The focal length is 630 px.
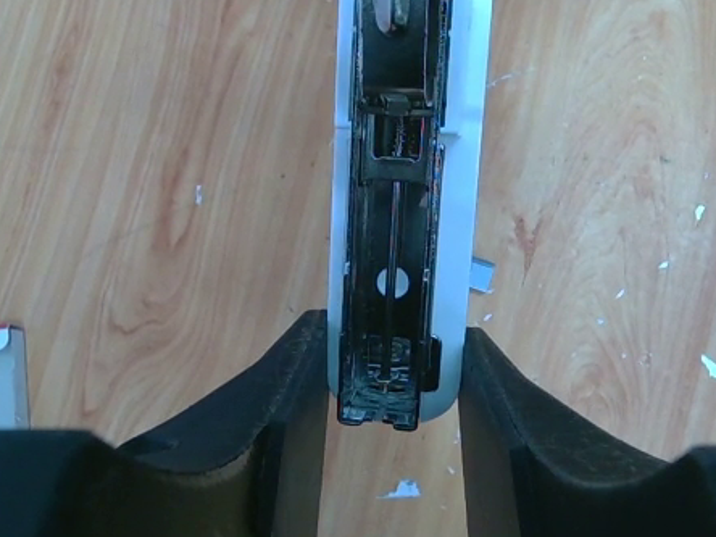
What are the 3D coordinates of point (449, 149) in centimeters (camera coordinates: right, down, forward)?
(1.7, -2.3, 11.9)

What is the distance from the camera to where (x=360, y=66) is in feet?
0.36

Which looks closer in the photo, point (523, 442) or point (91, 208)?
point (523, 442)

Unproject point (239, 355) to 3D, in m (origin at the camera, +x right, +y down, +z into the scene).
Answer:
(-0.052, 0.038, 0.283)

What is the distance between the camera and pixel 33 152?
316mm

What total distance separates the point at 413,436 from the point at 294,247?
9.7cm

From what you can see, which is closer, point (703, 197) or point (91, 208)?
point (703, 197)

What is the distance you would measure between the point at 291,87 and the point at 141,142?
7.7 cm

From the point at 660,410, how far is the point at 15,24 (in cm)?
35.6

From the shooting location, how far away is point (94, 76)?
1.032 ft

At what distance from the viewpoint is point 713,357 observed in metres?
0.24

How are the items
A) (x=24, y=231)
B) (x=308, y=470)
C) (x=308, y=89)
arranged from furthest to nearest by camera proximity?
(x=24, y=231) > (x=308, y=89) > (x=308, y=470)

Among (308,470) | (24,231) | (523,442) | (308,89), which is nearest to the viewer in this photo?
(523,442)

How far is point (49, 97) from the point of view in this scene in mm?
318

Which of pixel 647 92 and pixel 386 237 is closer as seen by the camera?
pixel 386 237

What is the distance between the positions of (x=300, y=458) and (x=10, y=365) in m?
0.24

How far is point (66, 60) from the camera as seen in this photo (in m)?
0.32

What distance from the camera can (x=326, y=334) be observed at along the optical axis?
0.13m

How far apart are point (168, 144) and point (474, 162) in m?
0.22

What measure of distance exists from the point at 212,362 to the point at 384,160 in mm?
191

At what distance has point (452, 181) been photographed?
0.12 m

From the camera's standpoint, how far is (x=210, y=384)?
284 millimetres

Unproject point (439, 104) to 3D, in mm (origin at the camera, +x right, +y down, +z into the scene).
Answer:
(15, -30, 113)
